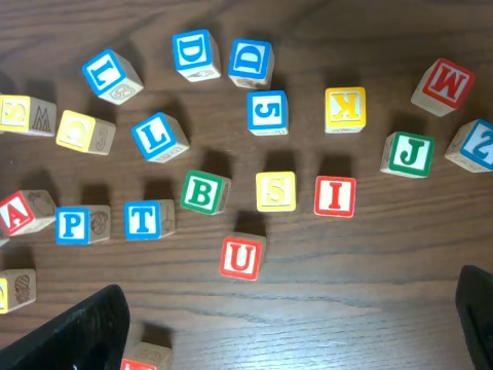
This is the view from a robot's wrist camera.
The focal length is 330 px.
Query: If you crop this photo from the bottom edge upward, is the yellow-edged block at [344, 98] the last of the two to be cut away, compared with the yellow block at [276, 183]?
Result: yes
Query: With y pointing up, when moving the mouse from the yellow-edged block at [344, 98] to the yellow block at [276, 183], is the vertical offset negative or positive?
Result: negative
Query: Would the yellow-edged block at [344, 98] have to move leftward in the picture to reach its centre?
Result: yes
